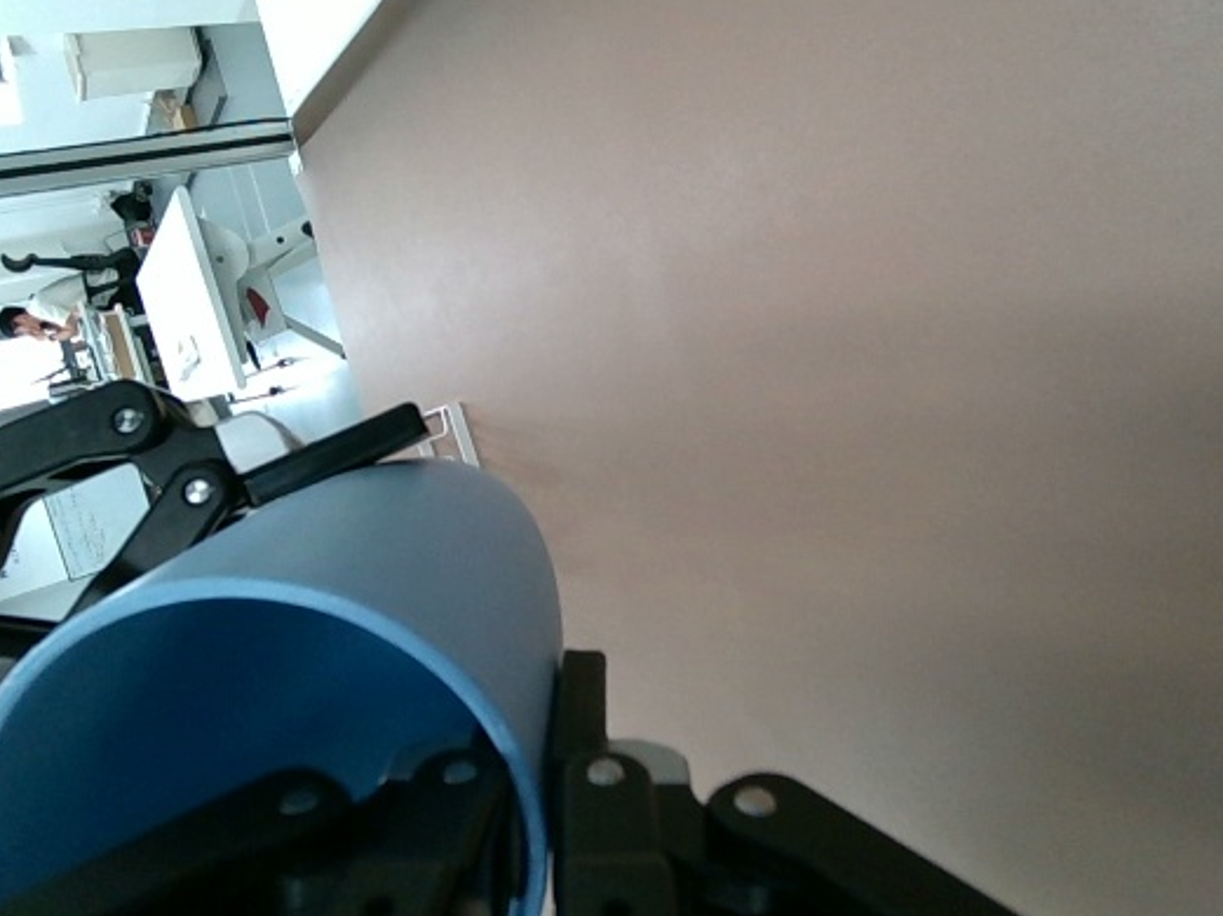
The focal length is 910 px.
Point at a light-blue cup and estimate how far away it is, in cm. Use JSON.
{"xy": [254, 675], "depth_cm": 17.3}
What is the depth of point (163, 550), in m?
0.198
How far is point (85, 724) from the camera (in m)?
0.139
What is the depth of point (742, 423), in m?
0.565
